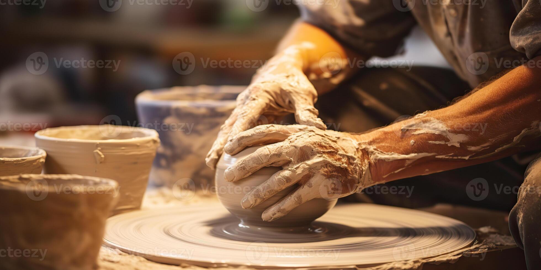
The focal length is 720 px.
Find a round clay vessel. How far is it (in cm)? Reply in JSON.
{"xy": [103, 156], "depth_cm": 93.0}
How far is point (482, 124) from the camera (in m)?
0.83
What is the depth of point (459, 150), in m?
0.85
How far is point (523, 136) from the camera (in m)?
0.84
